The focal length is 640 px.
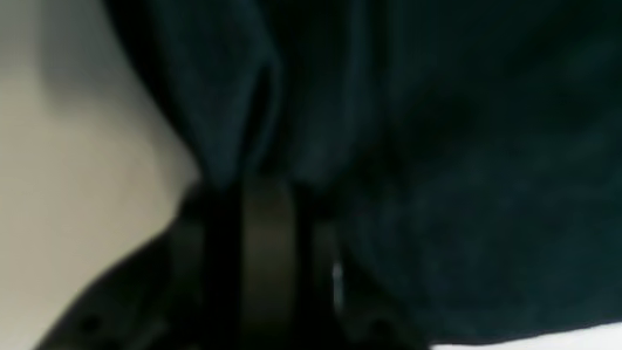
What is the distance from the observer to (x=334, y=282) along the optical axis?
90 millimetres

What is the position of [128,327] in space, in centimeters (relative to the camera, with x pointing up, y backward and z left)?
(-2.0, -7.9, 2.4)

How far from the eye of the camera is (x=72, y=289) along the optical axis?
110 mm

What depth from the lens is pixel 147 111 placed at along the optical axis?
0.377 ft

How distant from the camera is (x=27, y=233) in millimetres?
108

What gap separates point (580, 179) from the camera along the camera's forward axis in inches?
5.93

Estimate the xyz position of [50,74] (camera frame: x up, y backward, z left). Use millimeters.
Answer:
(17, -110, 45)

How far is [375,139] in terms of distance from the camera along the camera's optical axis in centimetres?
12.9

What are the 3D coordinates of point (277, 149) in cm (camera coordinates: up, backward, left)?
(0.4, -12.1, 0.7)

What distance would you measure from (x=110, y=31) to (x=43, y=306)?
0.050m

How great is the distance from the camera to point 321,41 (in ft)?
0.406

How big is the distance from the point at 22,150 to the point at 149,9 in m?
0.033

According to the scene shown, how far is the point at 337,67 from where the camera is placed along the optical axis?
4.93 inches

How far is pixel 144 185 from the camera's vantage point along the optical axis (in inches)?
4.52
